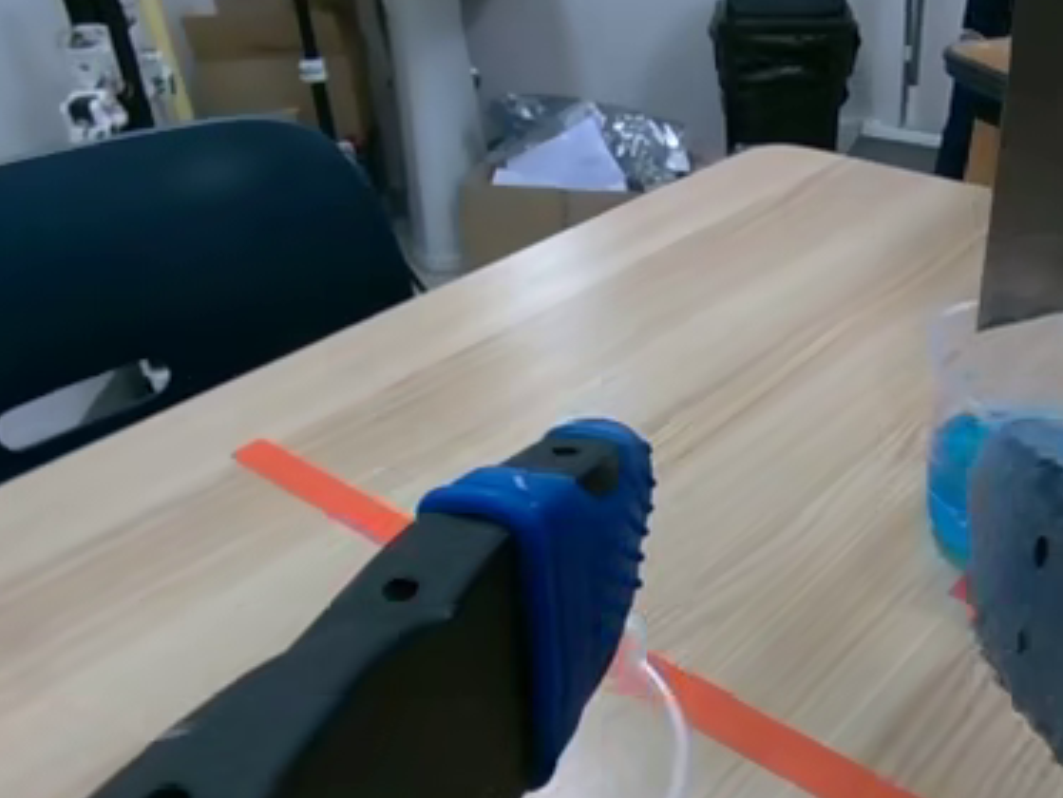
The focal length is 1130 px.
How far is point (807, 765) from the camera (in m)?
0.369
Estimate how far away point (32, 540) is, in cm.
47.5
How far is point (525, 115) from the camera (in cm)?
242.6
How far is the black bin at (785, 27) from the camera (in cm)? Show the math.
True size ≈ 30.4 cm
Edges: (716, 48), (859, 48)
Size in pixels = 859 - 716 = 143 px
Distance = focal length × true size / size in pixels = 1130 × 30.4 / 143 = 240.2 cm
